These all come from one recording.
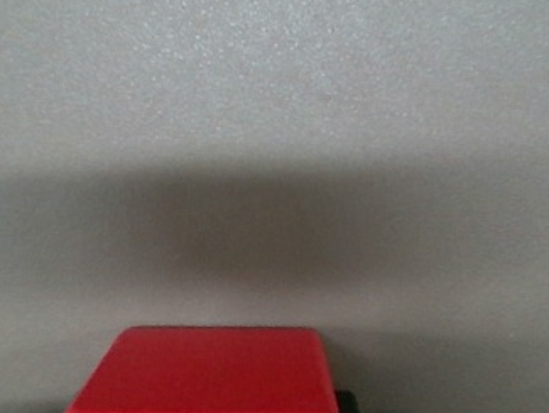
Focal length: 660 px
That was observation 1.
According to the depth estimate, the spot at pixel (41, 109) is 14.9 centimetres from the camera.
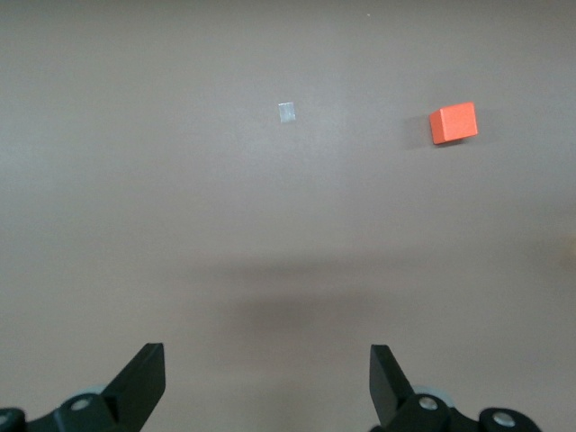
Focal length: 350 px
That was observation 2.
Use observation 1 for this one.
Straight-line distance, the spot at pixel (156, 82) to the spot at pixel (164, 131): 1.1 centimetres.
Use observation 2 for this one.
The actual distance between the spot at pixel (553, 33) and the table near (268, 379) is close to 72.7 centimetres.
